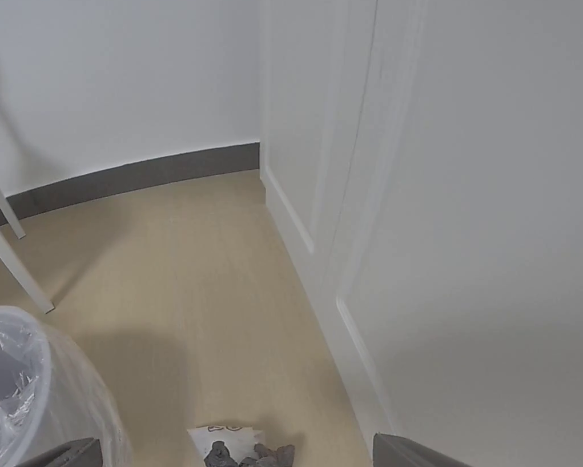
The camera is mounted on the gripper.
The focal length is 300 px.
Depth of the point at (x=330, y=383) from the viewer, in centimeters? Approx. 46.6 centimeters
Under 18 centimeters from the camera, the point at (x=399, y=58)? Nope
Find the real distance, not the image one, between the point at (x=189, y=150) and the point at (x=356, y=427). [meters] Approx. 0.833 meters
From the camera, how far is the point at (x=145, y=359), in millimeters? Approx. 452 millimeters
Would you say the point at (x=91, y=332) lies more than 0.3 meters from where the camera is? Yep
